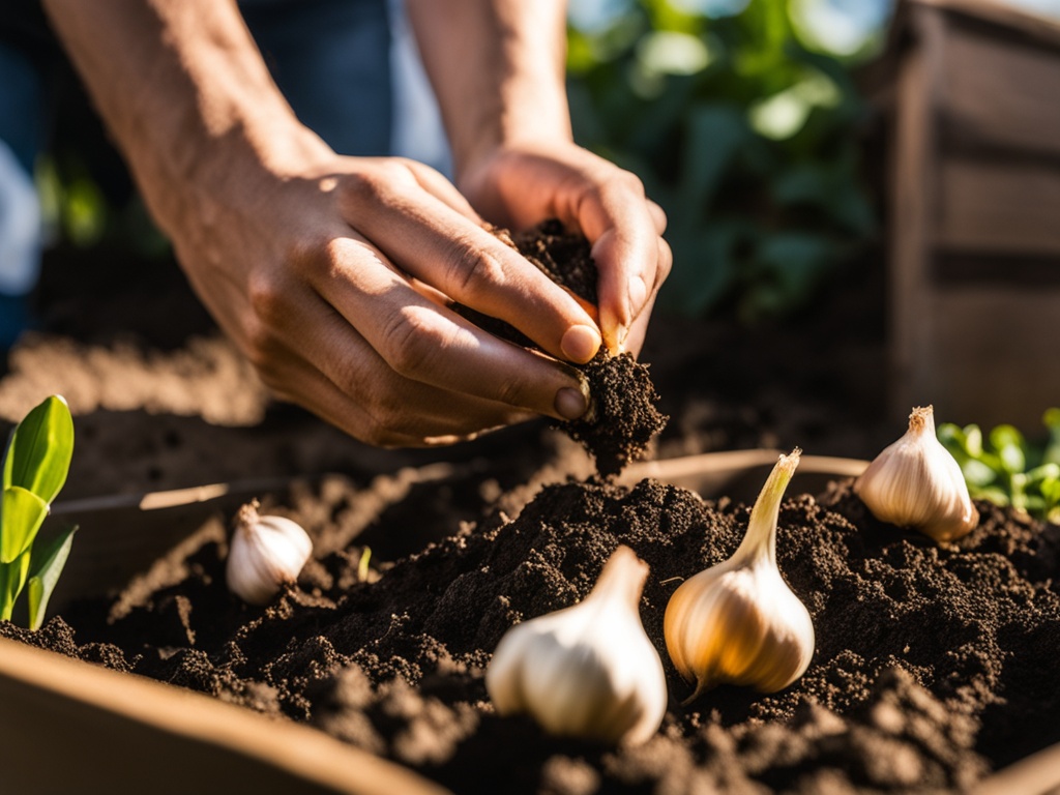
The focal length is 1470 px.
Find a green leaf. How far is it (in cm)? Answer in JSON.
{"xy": [47, 573], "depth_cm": 54.9}
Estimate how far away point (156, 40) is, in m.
0.69
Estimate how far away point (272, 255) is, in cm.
60.8
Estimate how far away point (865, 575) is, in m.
0.55
